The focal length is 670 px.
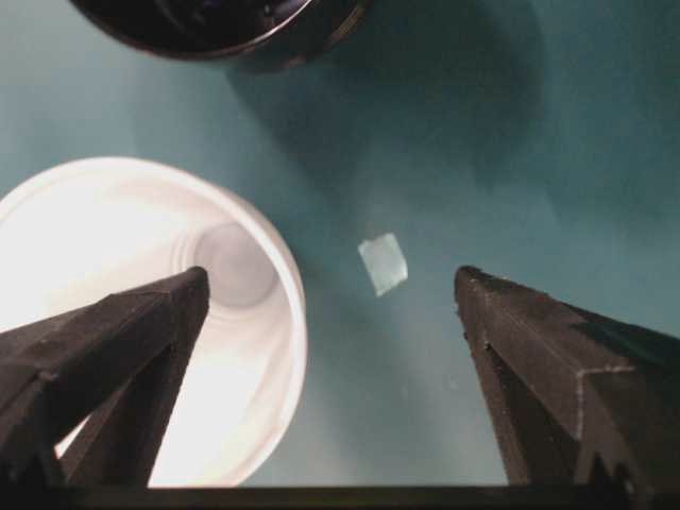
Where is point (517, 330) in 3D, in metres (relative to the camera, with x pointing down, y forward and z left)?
(0.006, 0.088, -0.022)

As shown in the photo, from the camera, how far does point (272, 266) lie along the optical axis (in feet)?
0.68

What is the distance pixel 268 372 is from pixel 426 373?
1.98 inches

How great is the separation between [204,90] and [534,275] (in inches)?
4.53

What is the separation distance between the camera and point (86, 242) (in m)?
0.16

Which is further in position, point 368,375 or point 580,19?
point 368,375

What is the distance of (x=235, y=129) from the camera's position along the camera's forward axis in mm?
204

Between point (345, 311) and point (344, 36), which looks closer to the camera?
point (344, 36)

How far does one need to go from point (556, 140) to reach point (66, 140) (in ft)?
0.50

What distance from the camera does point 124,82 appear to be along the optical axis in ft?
0.67

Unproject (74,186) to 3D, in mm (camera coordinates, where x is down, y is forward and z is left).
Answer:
(-22, 148, 63)

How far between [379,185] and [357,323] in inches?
1.73

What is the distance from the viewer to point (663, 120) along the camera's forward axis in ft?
0.61

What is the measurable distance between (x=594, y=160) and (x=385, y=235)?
6.5 cm

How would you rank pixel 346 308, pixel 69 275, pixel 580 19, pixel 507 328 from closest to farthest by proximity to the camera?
pixel 507 328
pixel 69 275
pixel 580 19
pixel 346 308

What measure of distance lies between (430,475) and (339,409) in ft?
0.12

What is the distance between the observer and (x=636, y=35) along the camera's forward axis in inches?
7.21

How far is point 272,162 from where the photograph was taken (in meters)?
0.20

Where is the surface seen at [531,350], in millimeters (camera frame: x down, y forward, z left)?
(8, 83, -22)

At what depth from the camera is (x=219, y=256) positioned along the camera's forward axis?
20.3 centimetres

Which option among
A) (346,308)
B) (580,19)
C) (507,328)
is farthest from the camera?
(346,308)

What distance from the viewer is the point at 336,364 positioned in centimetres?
21.6

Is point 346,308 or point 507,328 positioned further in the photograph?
point 346,308
